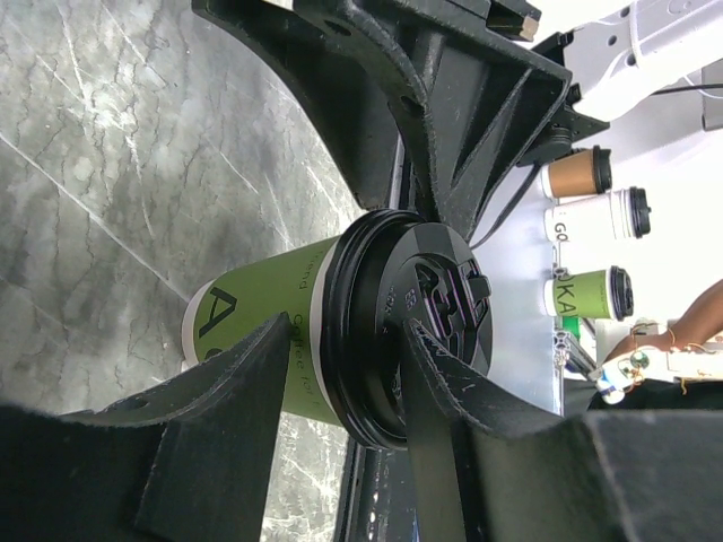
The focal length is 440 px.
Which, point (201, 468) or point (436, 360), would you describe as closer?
point (201, 468)

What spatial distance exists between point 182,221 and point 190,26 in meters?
0.106

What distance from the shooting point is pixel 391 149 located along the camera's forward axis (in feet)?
0.714

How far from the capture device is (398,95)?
131 millimetres

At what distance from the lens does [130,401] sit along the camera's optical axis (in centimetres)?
7.7

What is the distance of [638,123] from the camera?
0.927 meters

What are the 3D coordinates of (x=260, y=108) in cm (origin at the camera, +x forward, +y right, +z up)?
(26.5, -6.0, 9.9)

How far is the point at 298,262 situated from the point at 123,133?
0.109 metres

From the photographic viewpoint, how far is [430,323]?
15.8 cm

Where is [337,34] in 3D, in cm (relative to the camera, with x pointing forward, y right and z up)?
(11.3, -0.6, 6.2)

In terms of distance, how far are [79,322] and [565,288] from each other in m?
0.705

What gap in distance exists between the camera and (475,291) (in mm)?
167

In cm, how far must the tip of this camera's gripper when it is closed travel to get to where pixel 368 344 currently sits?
1.9

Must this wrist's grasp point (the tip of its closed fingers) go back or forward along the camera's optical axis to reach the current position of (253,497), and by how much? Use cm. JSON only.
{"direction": "back", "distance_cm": 4.7}

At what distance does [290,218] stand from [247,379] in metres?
0.192

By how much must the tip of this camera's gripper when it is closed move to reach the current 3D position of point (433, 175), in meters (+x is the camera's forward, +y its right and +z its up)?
(0.007, 0.032, 0.052)

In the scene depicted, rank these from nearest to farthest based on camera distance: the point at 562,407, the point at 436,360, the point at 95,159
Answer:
the point at 436,360 → the point at 95,159 → the point at 562,407

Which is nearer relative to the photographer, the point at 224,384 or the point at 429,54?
the point at 224,384

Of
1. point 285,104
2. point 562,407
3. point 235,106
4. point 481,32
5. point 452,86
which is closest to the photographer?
point 481,32

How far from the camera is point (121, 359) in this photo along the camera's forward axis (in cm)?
18.7

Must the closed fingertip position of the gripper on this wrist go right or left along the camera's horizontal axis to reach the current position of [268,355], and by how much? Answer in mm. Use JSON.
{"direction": "left", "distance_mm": 18}

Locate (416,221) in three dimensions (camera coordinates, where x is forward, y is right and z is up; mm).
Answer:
(158, 20, 18)

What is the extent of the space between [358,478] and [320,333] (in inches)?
8.45

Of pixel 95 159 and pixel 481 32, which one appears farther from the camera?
pixel 95 159

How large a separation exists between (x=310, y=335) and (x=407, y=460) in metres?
0.256

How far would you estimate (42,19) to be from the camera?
6.90 inches

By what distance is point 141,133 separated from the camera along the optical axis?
204 millimetres
